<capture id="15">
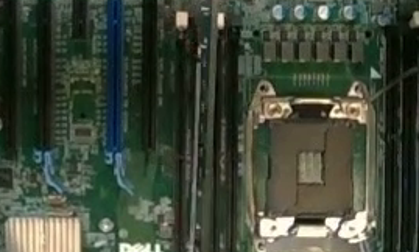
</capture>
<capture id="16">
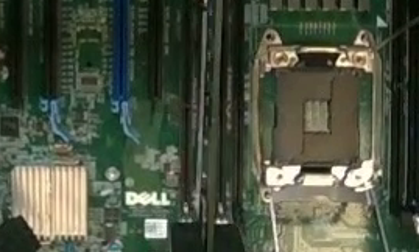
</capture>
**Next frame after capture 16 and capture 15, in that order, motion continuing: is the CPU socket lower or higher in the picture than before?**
lower

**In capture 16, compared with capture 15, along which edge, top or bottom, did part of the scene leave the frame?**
top

